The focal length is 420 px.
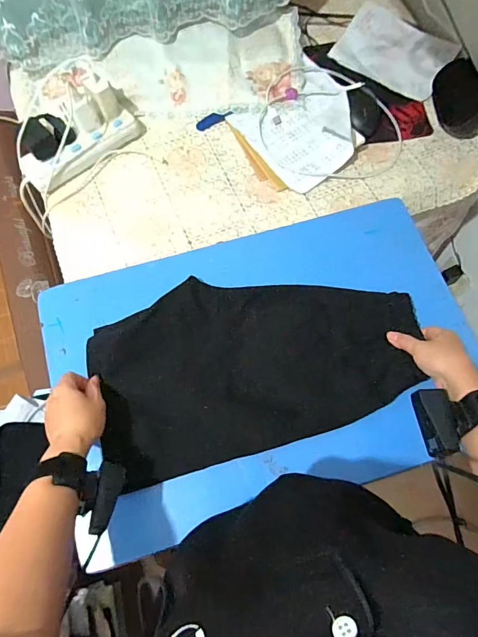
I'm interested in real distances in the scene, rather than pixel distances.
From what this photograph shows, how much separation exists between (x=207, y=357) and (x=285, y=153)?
0.401 metres

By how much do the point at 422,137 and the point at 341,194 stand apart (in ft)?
0.678

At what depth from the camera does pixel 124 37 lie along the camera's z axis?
0.790 metres

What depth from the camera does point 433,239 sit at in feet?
3.104

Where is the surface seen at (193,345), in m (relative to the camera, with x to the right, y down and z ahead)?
(-0.064, 0.039, 0.586)

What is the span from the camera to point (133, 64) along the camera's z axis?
2.545 feet

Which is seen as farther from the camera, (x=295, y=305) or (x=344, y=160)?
(x=344, y=160)

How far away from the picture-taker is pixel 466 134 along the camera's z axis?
774 millimetres

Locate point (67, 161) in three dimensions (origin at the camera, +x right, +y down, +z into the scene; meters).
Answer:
(-0.286, -0.261, 0.701)

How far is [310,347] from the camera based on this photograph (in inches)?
22.97

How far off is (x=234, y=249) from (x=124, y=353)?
0.838 feet

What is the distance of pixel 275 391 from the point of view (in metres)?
0.570

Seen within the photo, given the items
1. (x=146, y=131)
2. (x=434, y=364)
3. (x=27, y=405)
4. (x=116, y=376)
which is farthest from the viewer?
(x=146, y=131)

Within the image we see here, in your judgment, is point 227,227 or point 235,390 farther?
point 227,227

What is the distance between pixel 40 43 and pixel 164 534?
81.6 centimetres

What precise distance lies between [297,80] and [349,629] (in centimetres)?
85.3

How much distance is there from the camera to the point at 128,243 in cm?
68.4

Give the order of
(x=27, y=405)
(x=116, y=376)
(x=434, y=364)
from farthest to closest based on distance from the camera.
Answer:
(x=27, y=405) → (x=116, y=376) → (x=434, y=364)

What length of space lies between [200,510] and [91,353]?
0.250 metres

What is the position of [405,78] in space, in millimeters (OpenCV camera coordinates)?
(319, -458, 827)

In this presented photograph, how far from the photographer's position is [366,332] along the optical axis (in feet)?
1.904

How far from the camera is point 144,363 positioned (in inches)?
22.45
